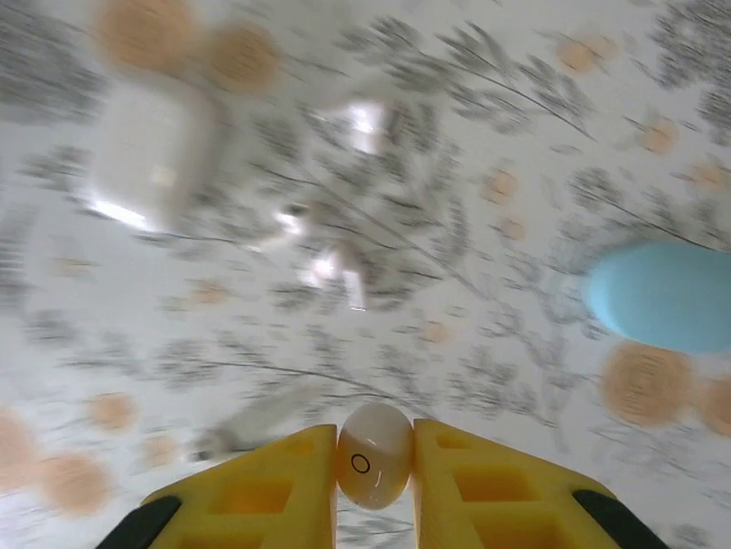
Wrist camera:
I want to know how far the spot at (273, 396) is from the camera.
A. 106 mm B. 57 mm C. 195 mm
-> C
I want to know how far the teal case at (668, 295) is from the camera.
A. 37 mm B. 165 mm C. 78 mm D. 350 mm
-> B
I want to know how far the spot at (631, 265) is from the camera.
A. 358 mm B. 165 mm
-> B
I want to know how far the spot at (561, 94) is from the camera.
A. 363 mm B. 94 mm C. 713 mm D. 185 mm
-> D
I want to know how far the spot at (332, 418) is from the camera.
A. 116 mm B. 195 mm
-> B
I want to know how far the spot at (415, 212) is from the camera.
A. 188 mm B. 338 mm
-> A
